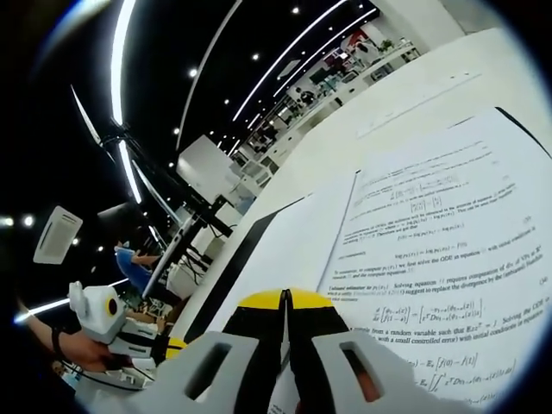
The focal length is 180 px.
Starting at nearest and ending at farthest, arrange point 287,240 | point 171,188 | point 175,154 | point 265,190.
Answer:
1. point 287,240
2. point 171,188
3. point 265,190
4. point 175,154

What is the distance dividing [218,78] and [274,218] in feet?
13.852

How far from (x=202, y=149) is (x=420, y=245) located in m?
5.054

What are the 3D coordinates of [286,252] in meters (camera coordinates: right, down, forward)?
(0.005, 0.047, 0.206)

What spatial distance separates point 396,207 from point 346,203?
64 millimetres

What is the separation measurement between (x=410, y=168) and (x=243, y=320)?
0.164 m

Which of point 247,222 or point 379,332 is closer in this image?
point 379,332

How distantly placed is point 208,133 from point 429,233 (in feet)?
18.437

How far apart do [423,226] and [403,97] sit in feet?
1.106

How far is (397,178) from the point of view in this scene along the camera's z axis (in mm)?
135

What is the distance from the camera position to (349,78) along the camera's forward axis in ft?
8.736

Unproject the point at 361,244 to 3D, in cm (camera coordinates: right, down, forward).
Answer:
(5.7, 2.4, 12.1)

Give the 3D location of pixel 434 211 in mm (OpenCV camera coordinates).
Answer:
(94, 0, 84)

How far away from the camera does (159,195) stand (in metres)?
0.400

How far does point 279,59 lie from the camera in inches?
144.43

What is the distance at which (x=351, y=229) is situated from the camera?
0.142m

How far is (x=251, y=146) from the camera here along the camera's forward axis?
5.038 metres

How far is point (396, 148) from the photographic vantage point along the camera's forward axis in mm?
178

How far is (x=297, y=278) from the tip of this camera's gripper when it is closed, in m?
0.030

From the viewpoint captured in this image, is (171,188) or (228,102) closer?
(171,188)

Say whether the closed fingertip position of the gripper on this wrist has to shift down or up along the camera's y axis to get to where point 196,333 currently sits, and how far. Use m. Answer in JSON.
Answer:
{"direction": "down", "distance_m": 0.145}

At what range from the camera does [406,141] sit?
169 mm

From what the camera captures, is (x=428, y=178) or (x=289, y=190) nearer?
(x=428, y=178)

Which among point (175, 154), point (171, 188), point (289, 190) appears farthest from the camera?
point (175, 154)

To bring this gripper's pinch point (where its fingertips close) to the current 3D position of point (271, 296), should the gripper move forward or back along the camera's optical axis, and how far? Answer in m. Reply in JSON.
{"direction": "back", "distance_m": 0.030}

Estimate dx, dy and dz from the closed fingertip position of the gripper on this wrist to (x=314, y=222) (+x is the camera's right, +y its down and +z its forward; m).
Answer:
(0.032, -0.049, 0.077)

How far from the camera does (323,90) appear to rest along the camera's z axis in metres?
4.605
